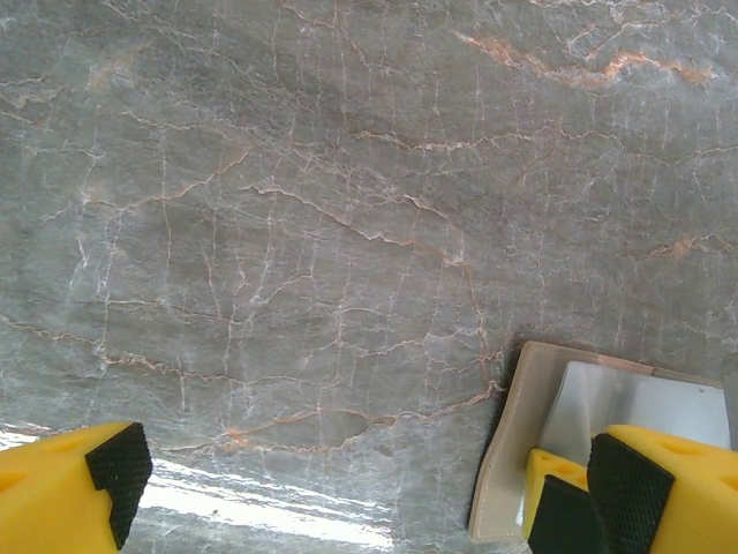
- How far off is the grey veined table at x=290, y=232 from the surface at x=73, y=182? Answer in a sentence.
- Measured in 3D, the distance from the surface at x=73, y=182 to the grey veined table at x=290, y=232 is 78 millimeters.
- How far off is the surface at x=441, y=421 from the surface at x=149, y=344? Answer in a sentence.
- Measured in 3D, the distance from the surface at x=149, y=344 to the surface at x=441, y=421 is 134 millimeters.
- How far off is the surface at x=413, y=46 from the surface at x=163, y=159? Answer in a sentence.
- Measured in 3D, the distance from the surface at x=163, y=159 to the surface at x=413, y=46 is 117 millimeters.
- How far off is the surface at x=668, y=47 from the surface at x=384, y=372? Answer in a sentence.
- Measured in 3D, the distance from the surface at x=384, y=372 to the surface at x=668, y=47 is 243 millimeters.
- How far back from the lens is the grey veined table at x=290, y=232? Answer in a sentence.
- Seen from the camera, the grey veined table at x=290, y=232 lies at a depth of 184 millimeters.
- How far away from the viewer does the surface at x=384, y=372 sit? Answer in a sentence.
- Measured from the camera, the surface at x=384, y=372 is 204 millimeters away.
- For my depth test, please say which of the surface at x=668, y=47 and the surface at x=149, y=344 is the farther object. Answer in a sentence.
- Ranking the surface at x=668, y=47 and the surface at x=149, y=344 by depth, the farther comes out as the surface at x=668, y=47.
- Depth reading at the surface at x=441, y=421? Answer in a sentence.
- The surface at x=441, y=421 appears at a camera distance of 216 millimeters.
